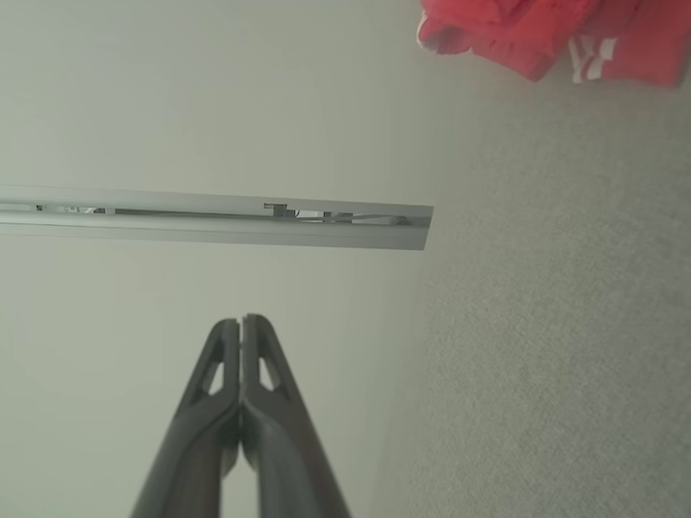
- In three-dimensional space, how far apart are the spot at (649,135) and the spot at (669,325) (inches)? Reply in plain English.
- The distance is about 2.7 in.
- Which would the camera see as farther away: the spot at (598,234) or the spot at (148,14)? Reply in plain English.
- The spot at (148,14), by depth.
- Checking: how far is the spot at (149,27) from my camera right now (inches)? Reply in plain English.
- About 18.4 in.
